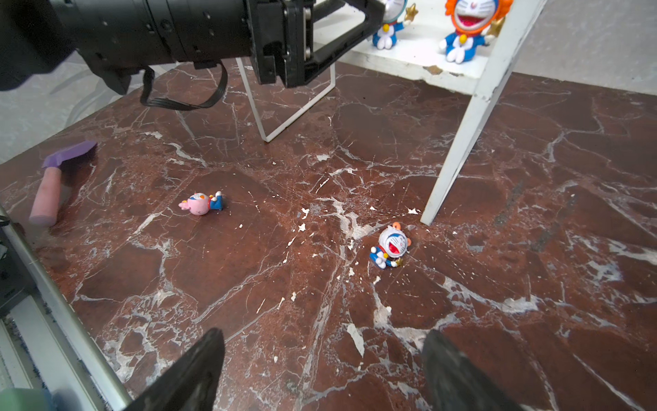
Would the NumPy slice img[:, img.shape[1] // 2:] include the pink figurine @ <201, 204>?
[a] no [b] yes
a
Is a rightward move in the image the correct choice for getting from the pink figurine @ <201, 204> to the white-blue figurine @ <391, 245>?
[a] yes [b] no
a
